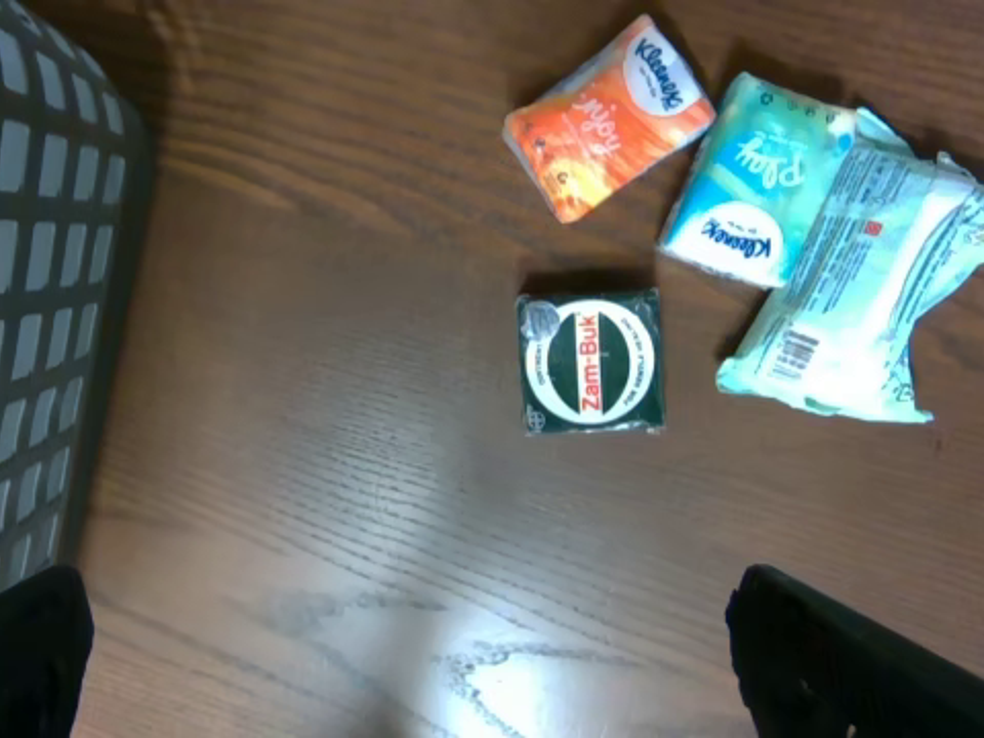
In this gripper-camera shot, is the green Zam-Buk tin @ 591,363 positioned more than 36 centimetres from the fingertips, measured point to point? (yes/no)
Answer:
No
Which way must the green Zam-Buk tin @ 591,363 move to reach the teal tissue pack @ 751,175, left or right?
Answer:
Right
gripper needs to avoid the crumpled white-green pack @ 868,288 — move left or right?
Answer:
Left
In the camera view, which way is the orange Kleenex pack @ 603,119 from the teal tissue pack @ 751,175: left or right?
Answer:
Left
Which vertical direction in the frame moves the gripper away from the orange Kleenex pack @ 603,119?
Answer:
Down
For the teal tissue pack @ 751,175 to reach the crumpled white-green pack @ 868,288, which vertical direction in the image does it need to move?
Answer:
Down
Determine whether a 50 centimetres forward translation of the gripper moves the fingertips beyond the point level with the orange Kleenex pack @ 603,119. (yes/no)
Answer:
Yes
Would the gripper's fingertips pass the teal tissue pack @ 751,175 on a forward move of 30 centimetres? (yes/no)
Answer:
Yes
